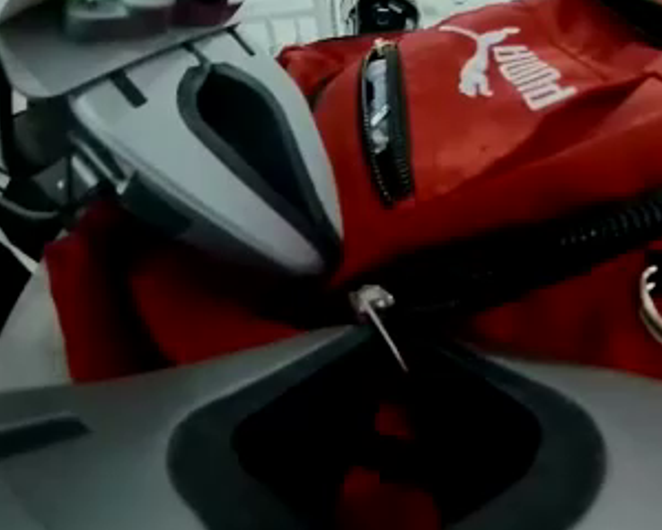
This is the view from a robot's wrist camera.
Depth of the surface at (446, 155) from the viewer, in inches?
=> 5.0 in
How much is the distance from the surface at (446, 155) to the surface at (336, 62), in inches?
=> 6.9 in
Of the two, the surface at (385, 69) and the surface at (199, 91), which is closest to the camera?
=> the surface at (199, 91)
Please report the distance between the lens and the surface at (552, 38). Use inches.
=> 5.1 in
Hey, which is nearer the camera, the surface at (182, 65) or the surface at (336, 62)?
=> the surface at (182, 65)
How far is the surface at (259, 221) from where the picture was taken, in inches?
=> 4.6 in
